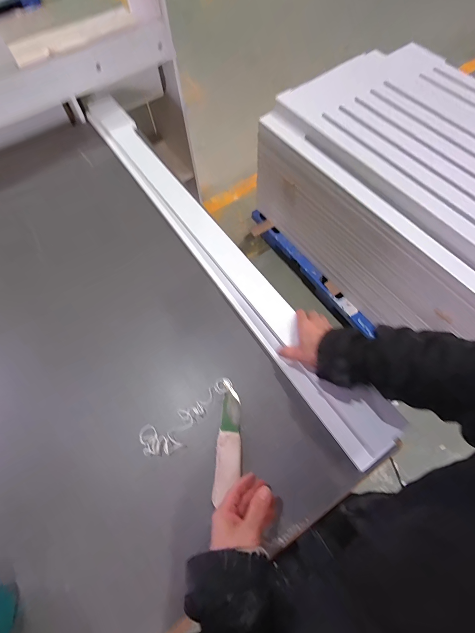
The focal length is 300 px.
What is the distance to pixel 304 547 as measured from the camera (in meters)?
0.463

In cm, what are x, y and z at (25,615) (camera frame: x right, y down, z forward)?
(-32.0, 45.1, 45.6)

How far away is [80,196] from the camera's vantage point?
0.865 meters

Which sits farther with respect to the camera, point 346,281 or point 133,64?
point 346,281

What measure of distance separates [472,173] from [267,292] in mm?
950

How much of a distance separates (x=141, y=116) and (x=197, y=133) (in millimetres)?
588

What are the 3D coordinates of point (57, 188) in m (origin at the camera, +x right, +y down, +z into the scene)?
(-0.531, -0.377, 0.891)

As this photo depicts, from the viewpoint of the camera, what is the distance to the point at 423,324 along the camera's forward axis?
111.8 centimetres

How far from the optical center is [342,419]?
54.5cm

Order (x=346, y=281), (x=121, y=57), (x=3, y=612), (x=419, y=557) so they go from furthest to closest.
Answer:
(x=346, y=281)
(x=121, y=57)
(x=3, y=612)
(x=419, y=557)

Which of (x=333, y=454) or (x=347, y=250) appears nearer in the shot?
(x=333, y=454)

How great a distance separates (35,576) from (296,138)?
137.1 centimetres

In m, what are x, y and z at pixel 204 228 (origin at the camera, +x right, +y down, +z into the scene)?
(-0.078, -0.208, 0.713)

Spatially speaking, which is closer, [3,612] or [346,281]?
[3,612]

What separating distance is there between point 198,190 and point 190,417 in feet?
3.977

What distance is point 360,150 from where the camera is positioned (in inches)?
40.60

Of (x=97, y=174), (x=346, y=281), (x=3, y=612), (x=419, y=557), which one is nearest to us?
(x=419, y=557)

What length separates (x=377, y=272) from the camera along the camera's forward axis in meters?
1.153

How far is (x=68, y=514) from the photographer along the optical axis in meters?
0.516

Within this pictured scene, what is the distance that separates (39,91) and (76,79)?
0.133 m

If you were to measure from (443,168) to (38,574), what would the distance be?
1.476 meters

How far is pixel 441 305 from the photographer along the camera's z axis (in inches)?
39.62

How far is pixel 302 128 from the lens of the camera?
44.90 inches
